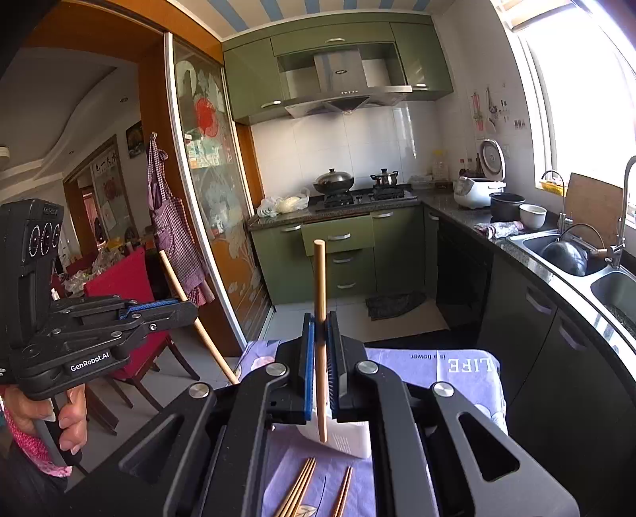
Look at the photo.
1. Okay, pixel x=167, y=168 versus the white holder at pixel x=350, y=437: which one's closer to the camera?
That would be the white holder at pixel x=350, y=437.
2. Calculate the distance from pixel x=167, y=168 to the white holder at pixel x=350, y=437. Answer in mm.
It's about 1381 millimetres.
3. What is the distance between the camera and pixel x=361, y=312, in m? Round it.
It's about 1.87 metres away.
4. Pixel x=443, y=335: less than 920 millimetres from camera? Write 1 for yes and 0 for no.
0
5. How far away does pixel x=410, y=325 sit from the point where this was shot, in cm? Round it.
About 160 centimetres from the camera.
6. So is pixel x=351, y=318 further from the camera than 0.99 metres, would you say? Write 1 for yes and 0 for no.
1
